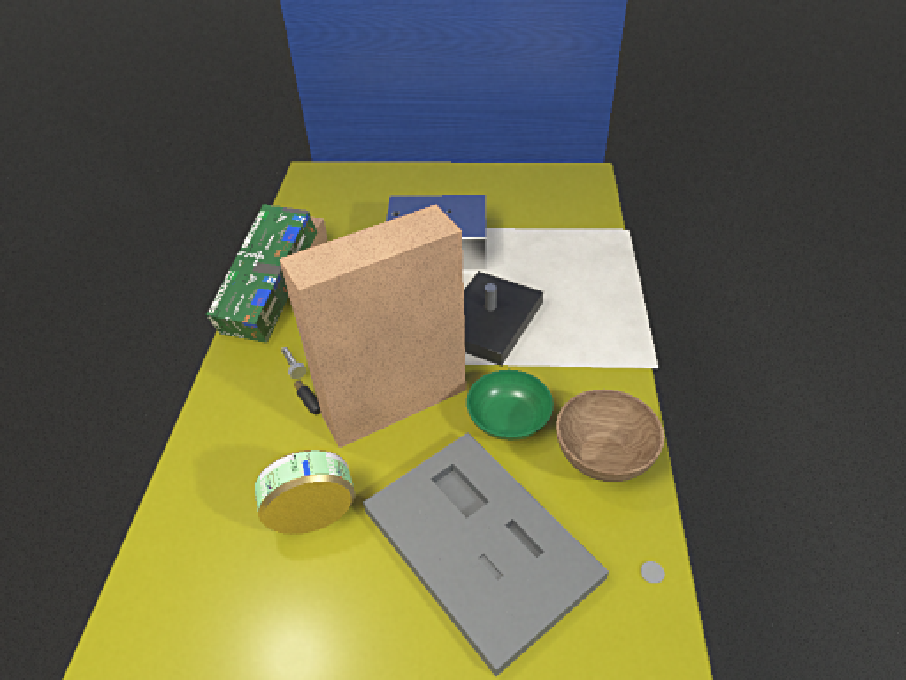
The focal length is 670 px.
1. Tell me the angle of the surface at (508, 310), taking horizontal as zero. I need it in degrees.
about 0 deg
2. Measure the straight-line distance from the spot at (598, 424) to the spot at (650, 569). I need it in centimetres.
about 15.2 cm
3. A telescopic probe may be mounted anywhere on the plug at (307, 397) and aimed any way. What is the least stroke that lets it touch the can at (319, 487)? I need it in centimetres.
about 9.9 cm
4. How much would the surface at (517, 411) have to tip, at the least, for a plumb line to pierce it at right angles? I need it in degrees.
about 1 deg
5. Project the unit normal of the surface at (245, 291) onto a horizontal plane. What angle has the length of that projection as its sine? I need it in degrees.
about 14 deg
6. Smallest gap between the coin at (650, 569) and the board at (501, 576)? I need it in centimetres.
about 3.1 cm
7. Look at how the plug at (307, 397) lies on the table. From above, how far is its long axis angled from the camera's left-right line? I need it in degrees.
about 55 deg
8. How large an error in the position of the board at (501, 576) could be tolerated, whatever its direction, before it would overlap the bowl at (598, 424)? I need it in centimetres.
about 4.7 cm
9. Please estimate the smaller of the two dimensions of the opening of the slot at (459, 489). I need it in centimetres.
about 2.7 cm
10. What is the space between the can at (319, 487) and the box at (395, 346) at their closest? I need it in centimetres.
about 5.1 cm
